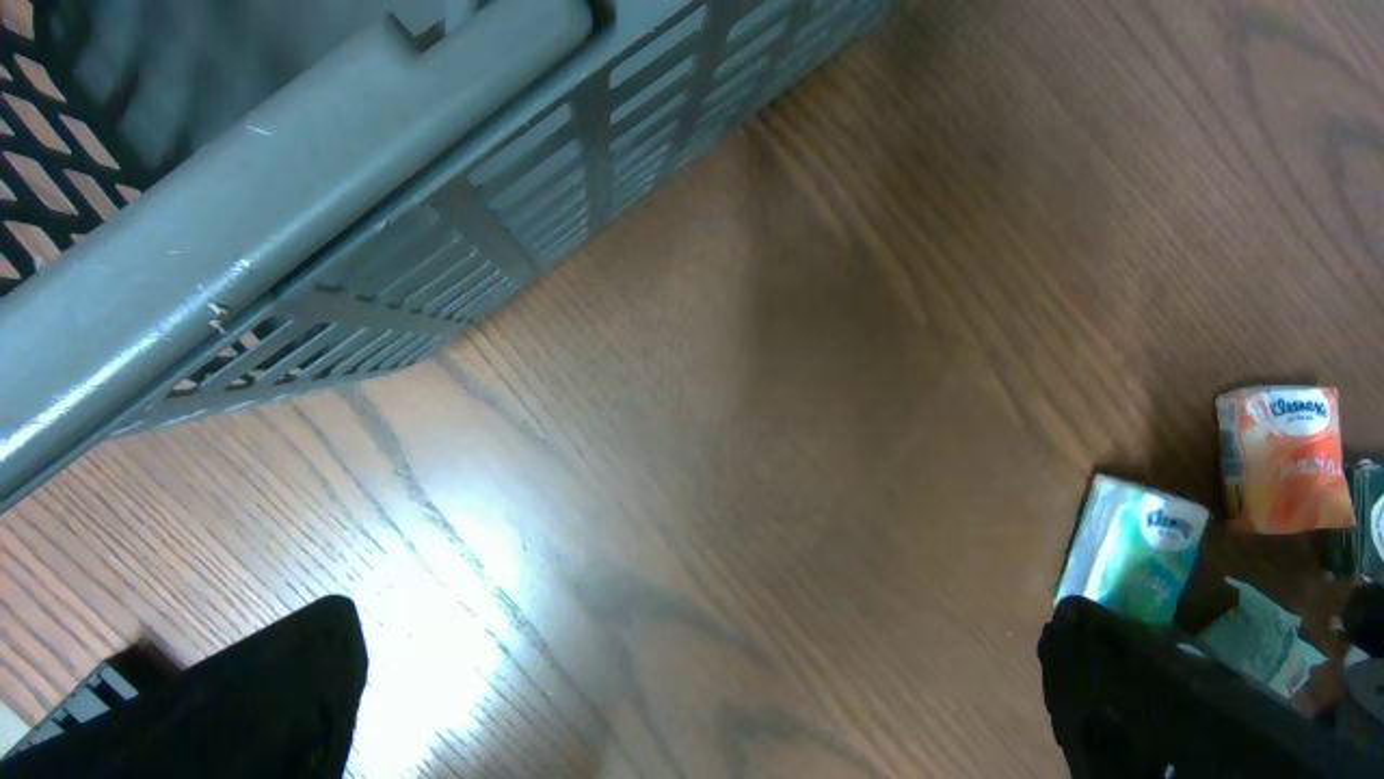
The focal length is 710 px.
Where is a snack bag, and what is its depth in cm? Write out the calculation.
Position in the image: (1281, 420)
Edge pixels: (1278, 387), (1292, 533)
Apparent span = sqrt((1292 - 1278)**2 + (533 - 387)**2) = 147 px
Actual span ~ 7.5 cm
Depth = focal length * actual span / apparent span = 710 * 7.5 / 147 = 36.2 cm
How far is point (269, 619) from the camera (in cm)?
33.5
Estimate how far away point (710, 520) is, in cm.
35.6
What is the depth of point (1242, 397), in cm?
36.5
